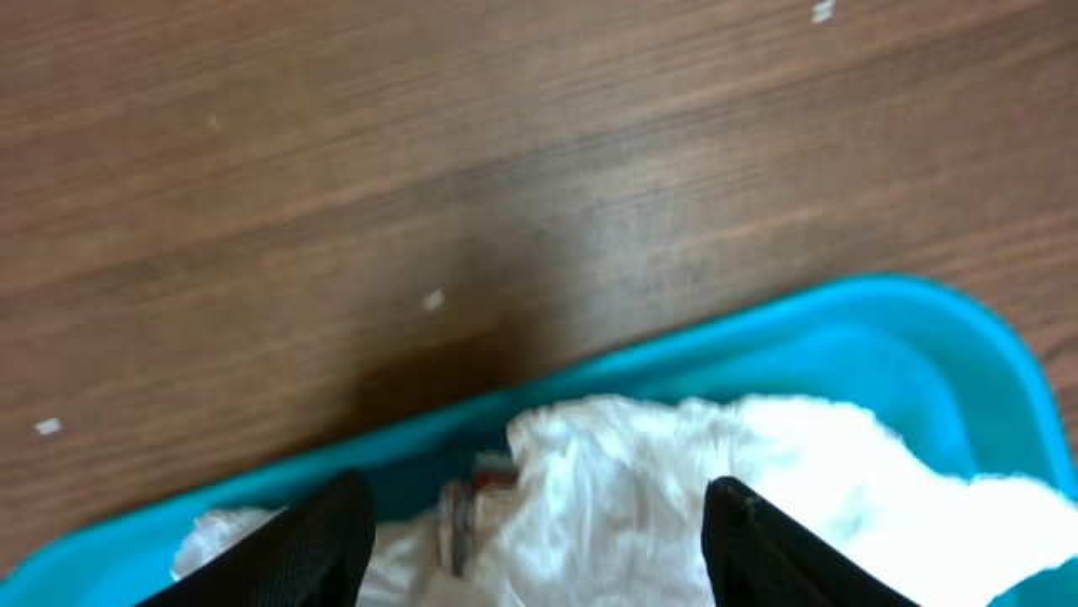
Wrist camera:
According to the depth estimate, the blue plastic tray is 15.4 cm from the camera.
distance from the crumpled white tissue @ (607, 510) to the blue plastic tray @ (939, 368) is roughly 10.8 cm
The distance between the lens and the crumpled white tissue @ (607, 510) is 11.9 cm.
